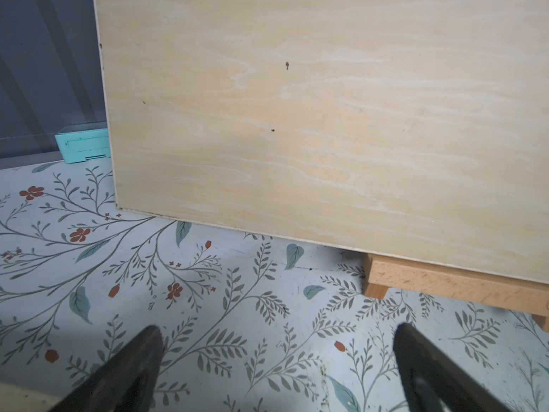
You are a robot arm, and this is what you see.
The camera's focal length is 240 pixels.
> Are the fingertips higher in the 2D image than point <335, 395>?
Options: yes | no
yes
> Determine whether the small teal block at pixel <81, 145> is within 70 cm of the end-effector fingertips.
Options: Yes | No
Yes
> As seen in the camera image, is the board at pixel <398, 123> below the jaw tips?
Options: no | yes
no
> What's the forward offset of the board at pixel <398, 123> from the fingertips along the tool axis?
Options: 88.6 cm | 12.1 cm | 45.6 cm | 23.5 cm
12.1 cm
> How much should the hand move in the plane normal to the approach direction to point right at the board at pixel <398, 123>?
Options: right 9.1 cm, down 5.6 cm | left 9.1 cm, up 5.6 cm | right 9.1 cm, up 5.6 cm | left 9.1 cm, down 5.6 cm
right 9.1 cm, up 5.6 cm
